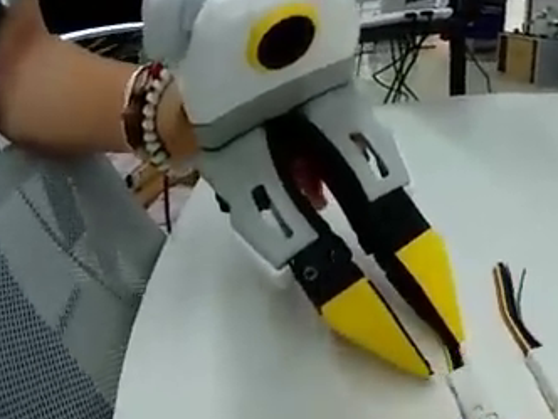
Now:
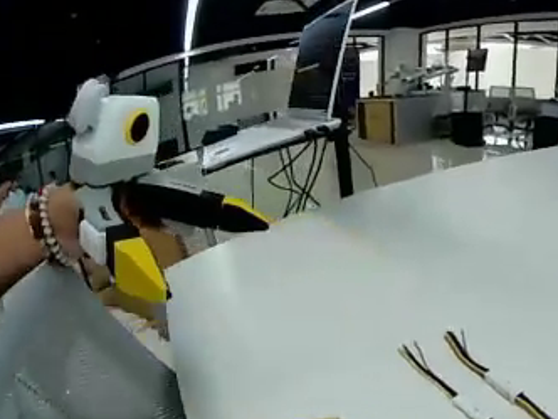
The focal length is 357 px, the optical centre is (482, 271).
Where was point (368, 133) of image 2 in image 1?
[508, 67]
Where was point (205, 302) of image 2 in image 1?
hidden
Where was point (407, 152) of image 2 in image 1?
[545, 93]
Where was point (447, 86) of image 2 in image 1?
out of view
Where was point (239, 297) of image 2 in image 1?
hidden
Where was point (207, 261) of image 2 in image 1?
hidden
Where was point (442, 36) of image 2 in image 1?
out of view
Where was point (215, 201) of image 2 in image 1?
moved
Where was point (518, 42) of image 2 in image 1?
out of view
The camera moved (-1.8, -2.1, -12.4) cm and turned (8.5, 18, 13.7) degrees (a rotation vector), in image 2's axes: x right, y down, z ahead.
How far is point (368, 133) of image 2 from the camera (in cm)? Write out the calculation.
Match in image 1: (508, 67)
Lens distortion: too large to triangulate
Depth by eye ≈ 502.0 cm
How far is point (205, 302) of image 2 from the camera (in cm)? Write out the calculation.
Match in image 1: hidden, so can't triangulate
Depth by eye ≈ 34.7 cm
